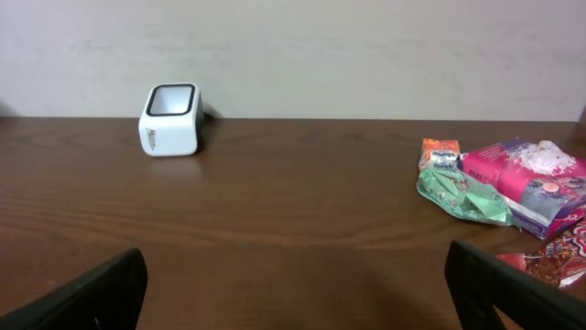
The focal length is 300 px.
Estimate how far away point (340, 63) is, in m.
0.561
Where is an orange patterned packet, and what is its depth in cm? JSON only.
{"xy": [440, 150], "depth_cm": 43.5}
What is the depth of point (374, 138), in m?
0.543
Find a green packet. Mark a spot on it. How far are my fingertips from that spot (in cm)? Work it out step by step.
Where the fingertips would meet: at (289, 272), depth ≈ 9.5 cm
Green packet: at (471, 200), depth ≈ 32.3 cm
Forward = object depth - fingertip depth = 32.3 - 9.5 = 22.8 cm
Right of the fingertips ≈ 19.9 cm
Down from the fingertips ≈ 0.5 cm
Straight-line distance = sqrt(forward^2 + right^2 + down^2) = sqrt(22.8^2 + 19.9^2 + 0.5^2) = 30.3 cm
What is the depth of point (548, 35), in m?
0.522
